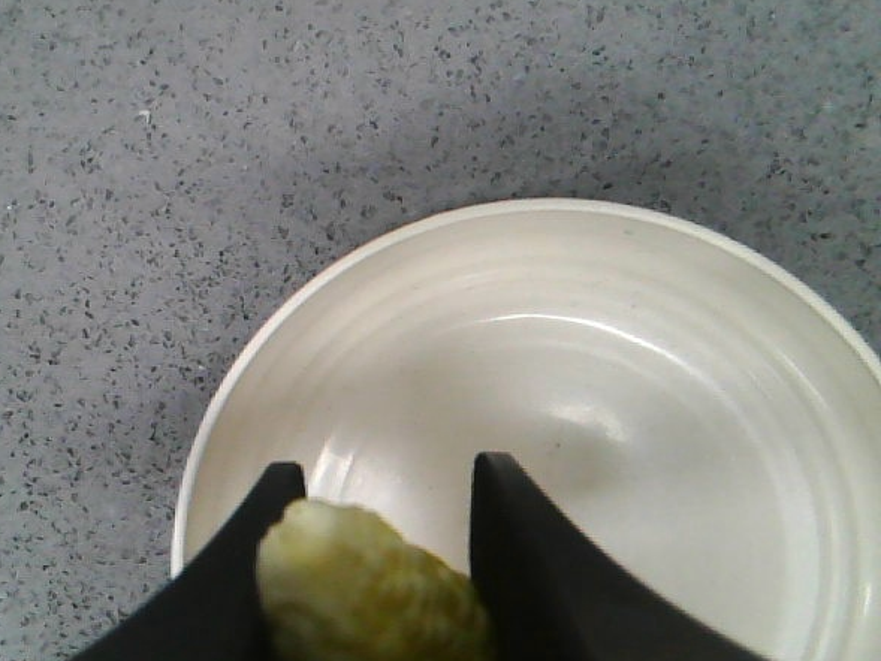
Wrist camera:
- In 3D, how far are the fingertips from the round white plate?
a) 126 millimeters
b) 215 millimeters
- a) 126 millimeters
